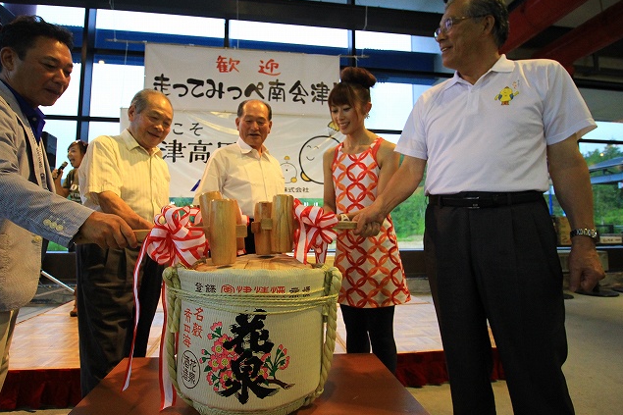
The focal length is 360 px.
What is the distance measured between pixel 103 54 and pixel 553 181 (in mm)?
5145

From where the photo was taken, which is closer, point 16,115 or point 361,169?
point 16,115

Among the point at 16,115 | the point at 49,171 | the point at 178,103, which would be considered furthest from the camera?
the point at 178,103

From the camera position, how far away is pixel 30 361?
202 centimetres

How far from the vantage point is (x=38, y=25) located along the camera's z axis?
1.16 meters

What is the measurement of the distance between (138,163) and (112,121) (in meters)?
3.41

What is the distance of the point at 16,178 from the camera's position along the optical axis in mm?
918

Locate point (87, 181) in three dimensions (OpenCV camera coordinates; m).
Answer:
(-0.94, -0.11, 1.48)

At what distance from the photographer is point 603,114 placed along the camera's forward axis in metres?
6.30

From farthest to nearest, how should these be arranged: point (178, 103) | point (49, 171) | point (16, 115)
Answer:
point (178, 103), point (49, 171), point (16, 115)

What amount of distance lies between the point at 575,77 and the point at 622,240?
262 cm

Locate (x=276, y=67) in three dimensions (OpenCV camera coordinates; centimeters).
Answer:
(-41, -163, 418)

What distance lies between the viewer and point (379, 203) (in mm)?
1344

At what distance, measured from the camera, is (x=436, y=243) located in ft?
4.13

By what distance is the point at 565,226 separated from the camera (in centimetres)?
517

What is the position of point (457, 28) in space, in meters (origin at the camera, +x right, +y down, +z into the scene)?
(0.50, -0.62, 1.27)

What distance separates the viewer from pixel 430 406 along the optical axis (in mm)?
2068

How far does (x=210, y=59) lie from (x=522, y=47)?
4.93m

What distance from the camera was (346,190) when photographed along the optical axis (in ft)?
5.48

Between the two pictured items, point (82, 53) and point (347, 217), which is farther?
point (82, 53)

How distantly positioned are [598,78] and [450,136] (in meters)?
6.74

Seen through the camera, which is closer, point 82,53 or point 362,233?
point 362,233

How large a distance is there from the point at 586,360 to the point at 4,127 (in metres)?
3.58
